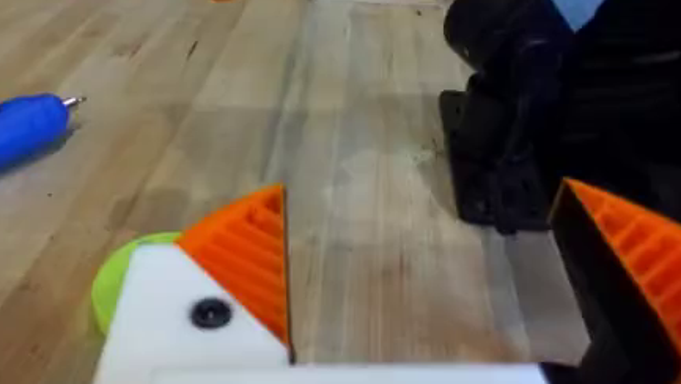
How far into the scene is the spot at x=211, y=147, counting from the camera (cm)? The spot at x=211, y=147 lies at roughly 49.0cm from the camera.
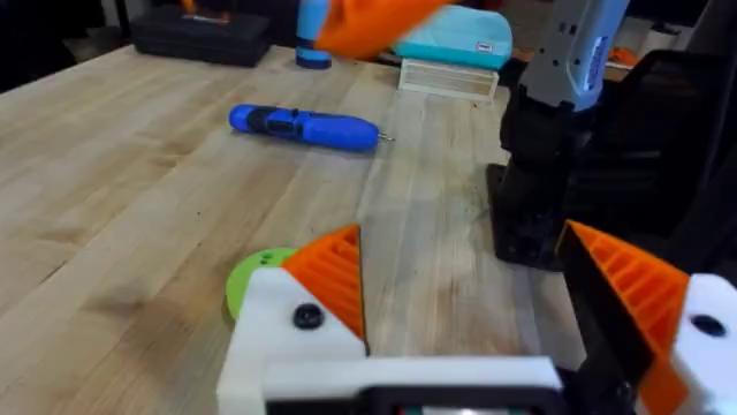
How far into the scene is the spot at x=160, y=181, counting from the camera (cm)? The spot at x=160, y=181 lies at roughly 47.3cm from the camera.
